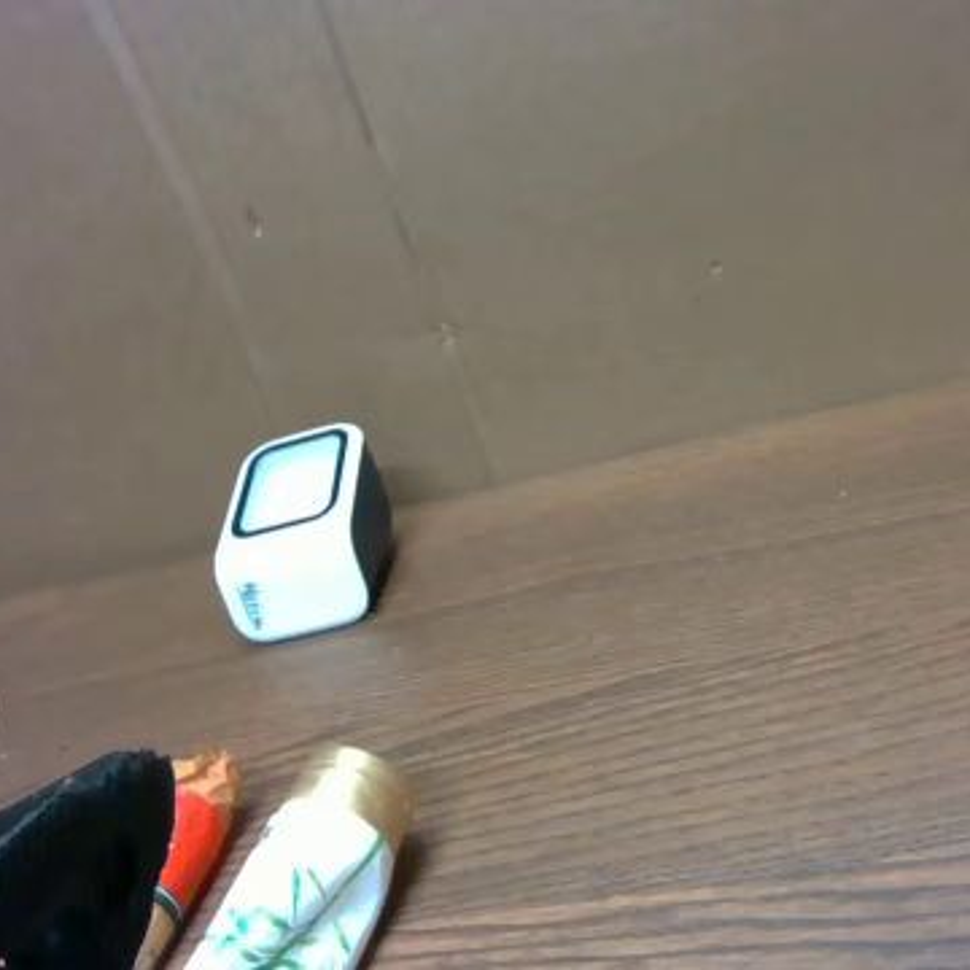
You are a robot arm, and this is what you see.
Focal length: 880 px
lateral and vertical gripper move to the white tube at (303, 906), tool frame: 9.3 centimetres to the left, 17.4 centimetres down.
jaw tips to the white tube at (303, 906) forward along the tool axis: 12.9 centimetres.
